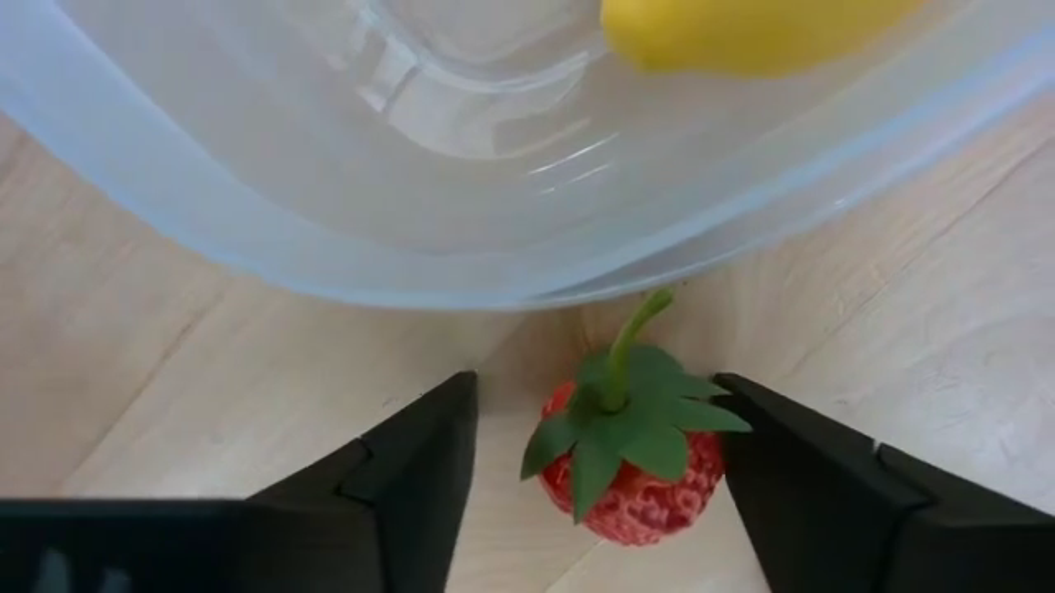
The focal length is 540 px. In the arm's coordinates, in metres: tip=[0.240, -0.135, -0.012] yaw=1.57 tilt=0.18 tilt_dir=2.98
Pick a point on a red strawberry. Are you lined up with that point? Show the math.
Red strawberry: at (635, 462)
Spot straight below the gripper: (581, 394)
Gap right in the picture ≈ 0.006 m
Gap up in the picture ≈ -0.001 m
Picture right, in the arm's axes = (cos(yaw), sin(yaw)) = (cos(1.57), sin(1.57)) = (0.001, 1.000)
Picture up, in the arm's axes = (-sin(yaw), cos(yaw)) = (-1.000, 0.001)
Move = gap right × picture right + gap up × picture up = 0.006 × (0.001, 1.000) + (-0.001) × (-1.000, 0.001) = (0.001, 0.006) m
Goal = tip + move = (0.240, -0.135) + (0.001, 0.006) = (0.241, -0.129) m
Length of the move = √(0.001² + 0.006²) = 0.006 m
Lined up (within 0.02 m)? 0.006 < 0.02, so yes
